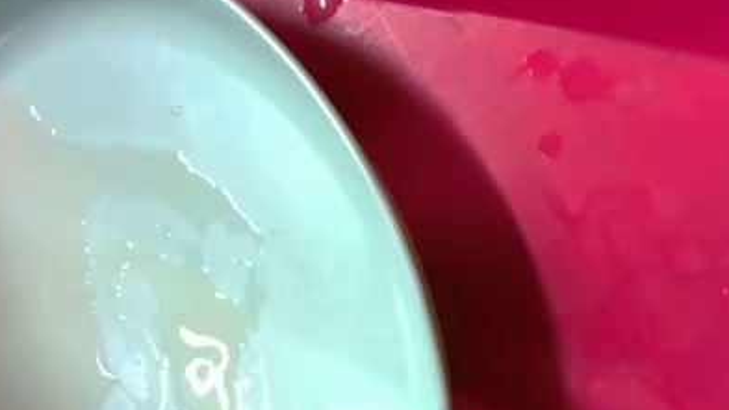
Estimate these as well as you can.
the spot at pixel <520, 284> vs the spot at pixel <80, 264> closest	spot at pixel <520, 284>
the spot at pixel <601, 338> vs the spot at pixel <8, 249> closest	spot at pixel <601, 338>
the spot at pixel <362, 229> vs the spot at pixel <121, 67> closest	spot at pixel <362, 229>
the spot at pixel <683, 123> distance to camera (inches)	3
point-to-point distance the spot at pixel <520, 284>–the spot at pixel <121, 67> (inches)	4
the spot at pixel <683, 123> to the spot at pixel <80, 264> dist (inches)	5
